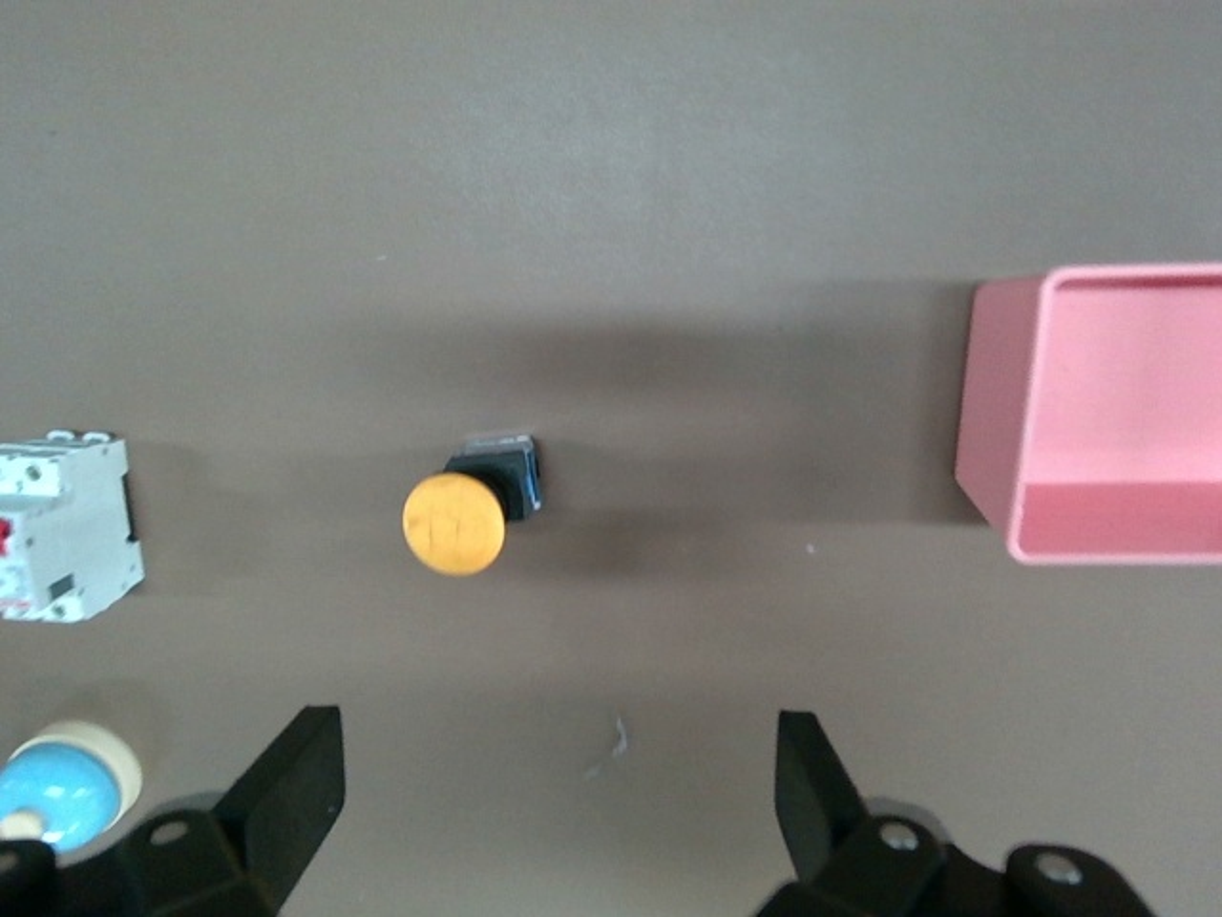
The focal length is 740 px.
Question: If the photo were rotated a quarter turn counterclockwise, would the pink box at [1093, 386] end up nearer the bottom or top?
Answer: top

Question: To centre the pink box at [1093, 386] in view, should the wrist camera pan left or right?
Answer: right

